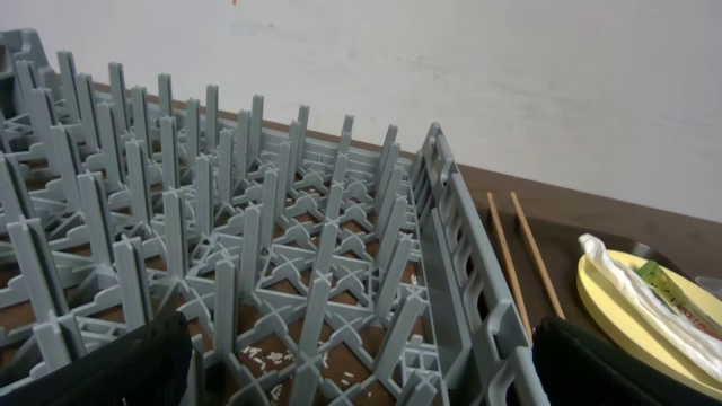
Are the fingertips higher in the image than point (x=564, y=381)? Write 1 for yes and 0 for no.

1

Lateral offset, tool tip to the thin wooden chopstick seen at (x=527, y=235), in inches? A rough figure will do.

8 inches right

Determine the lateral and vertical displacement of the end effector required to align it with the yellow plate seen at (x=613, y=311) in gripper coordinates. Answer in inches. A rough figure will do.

10 inches right / 8 inches down

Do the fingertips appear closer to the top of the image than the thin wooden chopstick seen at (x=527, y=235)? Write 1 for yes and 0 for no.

0

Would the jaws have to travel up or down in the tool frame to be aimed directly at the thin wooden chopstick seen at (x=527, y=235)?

down

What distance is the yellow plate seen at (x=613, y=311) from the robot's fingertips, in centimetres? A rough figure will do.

39 centimetres

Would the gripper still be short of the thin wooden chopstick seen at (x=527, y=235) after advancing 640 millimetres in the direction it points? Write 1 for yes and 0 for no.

0

